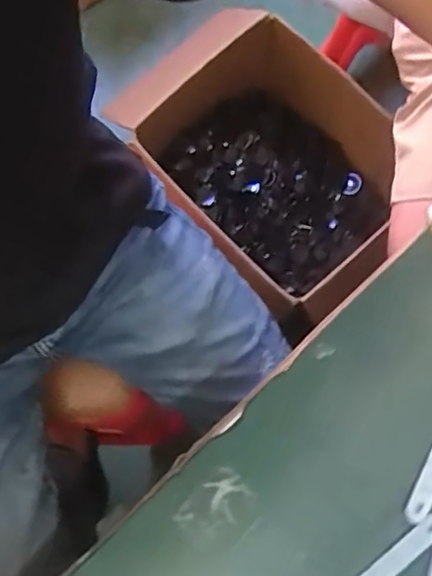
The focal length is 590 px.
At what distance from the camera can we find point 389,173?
1.081 meters

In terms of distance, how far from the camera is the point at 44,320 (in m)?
0.538

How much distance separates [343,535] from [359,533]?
1.1 cm

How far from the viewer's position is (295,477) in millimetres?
422

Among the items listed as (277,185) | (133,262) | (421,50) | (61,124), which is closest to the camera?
(61,124)

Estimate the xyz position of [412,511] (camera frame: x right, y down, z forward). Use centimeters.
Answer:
(13.9, 15.7, 40.8)

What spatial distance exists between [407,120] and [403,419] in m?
0.426

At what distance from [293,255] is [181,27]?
0.520 m

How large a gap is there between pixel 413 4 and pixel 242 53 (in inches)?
28.15

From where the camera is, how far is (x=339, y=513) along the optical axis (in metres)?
0.412

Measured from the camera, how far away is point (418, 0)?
35.1 centimetres

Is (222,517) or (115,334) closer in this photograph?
(222,517)

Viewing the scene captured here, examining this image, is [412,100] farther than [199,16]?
No

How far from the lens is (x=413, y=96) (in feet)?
2.313

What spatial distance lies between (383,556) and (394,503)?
37mm

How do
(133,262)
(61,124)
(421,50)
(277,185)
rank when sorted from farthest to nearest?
(277,185) > (421,50) > (133,262) > (61,124)

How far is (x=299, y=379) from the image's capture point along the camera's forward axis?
0.435m

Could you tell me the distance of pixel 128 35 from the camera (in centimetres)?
123.3

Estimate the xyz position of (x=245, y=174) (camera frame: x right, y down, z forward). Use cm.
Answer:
(5.4, -20.7, 108.2)

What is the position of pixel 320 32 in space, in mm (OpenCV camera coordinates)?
(173, -424, 992)

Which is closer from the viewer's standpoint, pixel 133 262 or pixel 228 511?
pixel 228 511

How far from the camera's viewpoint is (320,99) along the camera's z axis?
102.3cm

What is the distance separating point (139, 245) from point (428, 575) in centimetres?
37.2
